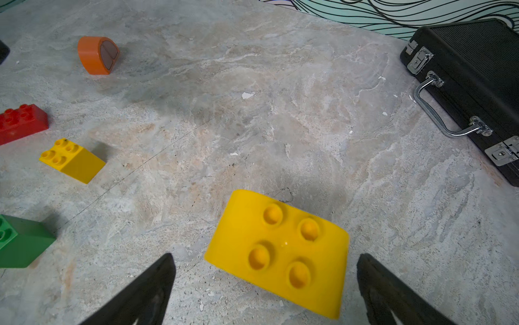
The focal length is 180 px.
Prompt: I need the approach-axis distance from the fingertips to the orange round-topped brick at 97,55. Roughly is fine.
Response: 11 inches

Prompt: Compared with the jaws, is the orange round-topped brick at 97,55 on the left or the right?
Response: left

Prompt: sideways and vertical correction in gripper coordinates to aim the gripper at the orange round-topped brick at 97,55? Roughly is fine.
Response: left 11 inches / up 4 inches

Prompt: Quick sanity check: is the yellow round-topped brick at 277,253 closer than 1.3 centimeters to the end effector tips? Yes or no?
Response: no

